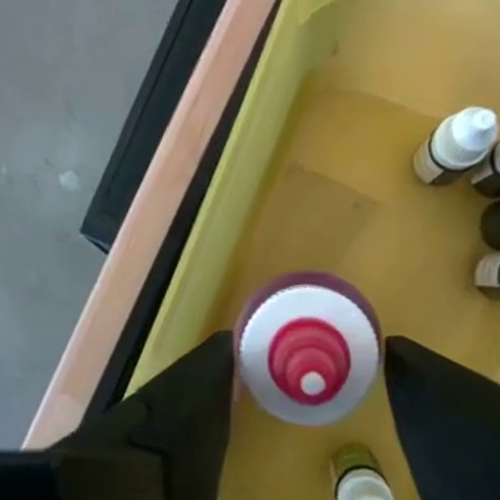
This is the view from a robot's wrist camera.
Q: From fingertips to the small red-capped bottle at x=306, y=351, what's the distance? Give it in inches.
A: around 0.8 in
